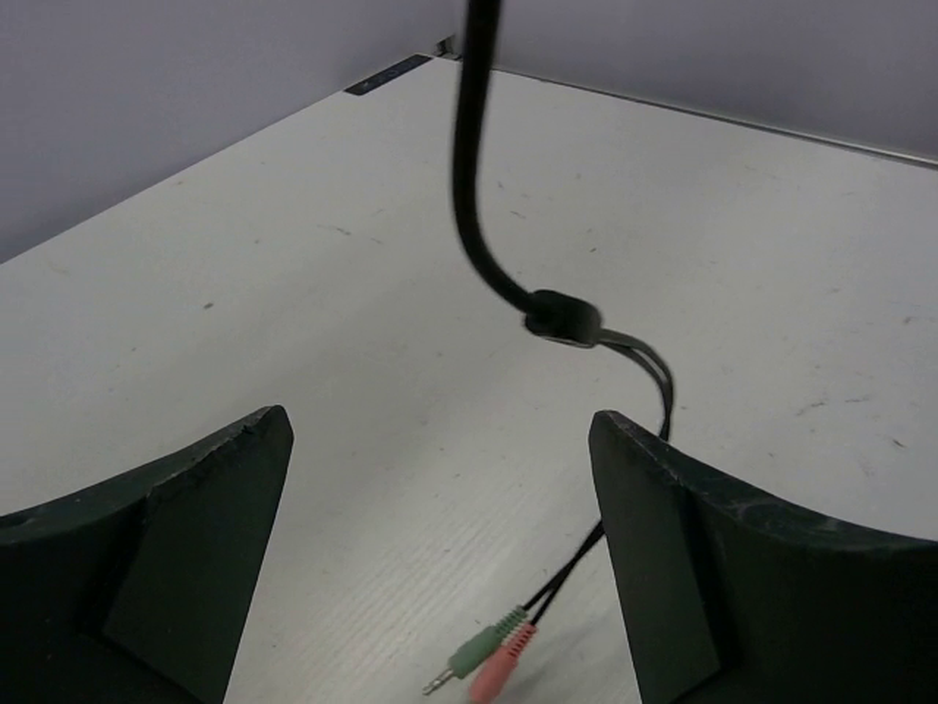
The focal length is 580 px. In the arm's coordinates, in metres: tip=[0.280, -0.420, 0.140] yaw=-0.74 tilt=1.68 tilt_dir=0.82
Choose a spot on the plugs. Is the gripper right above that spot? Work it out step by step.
Plugs: pixel (490, 649)
Going straight down, the gripper lands at: (486, 610)
Offset right in the image: about 0.001 m
Offset up in the image: about -0.015 m
Image right, in the arm's axes = (cos(yaw), sin(yaw)) = (cos(-0.74), sin(-0.74)) = (0.738, -0.674)
Image up, in the arm's axes = (-sin(yaw), cos(yaw)) = (0.674, 0.738)
Move = offset right * image right + offset up * image up = 0.001 * (0.738, -0.674) + (-0.015) * (0.674, 0.738) = (-0.009, -0.012) m
Target = tip + move = (0.280, -0.420) + (-0.009, -0.012) = (0.271, -0.432) m
Distance to move = sqrt((-0.009)^2 + (-0.012)^2) = 0.015 m
Lined up (within 0.02 m)? 0.015 < 0.02, so yes
